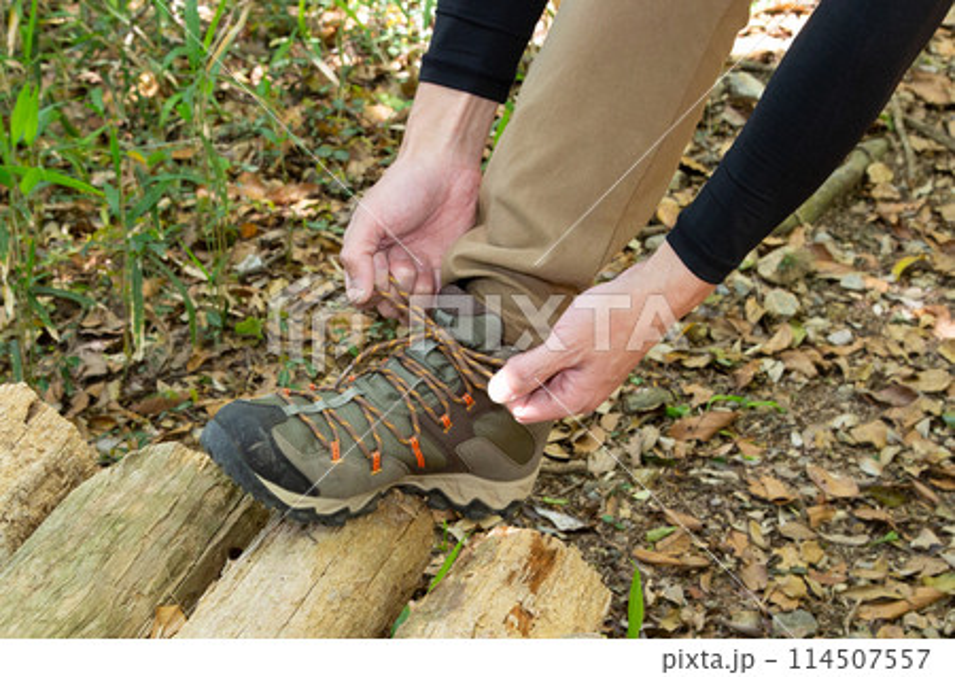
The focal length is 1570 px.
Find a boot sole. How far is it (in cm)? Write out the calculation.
Location: (361, 506)
Endpoints: (213, 459), (523, 501)
Size in pixels = √((523 − 213)² + (501 − 459)²) = 313 px
Real size ≈ 27.4 cm
Distance = focal length × real size / size in pixels = 1570 × 27.4 / 313 = 137.4 cm
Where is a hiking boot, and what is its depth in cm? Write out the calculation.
Location: (389, 427)
Endpoints: (219, 461), (546, 427)
Size in pixels = √((546 − 219)² + (461 − 427)²) = 329 px
Real size ≈ 28.1 cm
Distance = focal length × real size / size in pixels = 1570 × 28.1 / 329 = 134.1 cm
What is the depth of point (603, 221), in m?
1.35
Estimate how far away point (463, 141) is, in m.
1.44
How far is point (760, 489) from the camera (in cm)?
163.1
